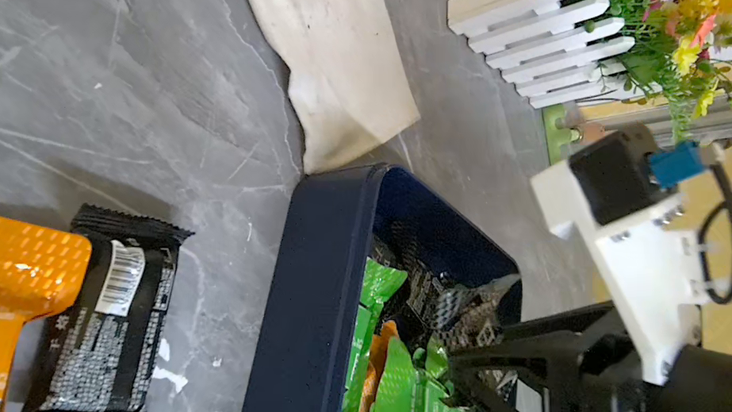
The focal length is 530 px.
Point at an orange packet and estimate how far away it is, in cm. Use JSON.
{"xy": [377, 359], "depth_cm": 31.4}
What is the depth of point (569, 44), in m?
0.483
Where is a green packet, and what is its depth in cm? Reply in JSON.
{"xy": [382, 279], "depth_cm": 30.1}
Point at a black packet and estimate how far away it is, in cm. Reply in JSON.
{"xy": [91, 379], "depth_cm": 19.4}
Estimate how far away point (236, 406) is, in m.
0.261
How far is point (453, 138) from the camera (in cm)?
45.6
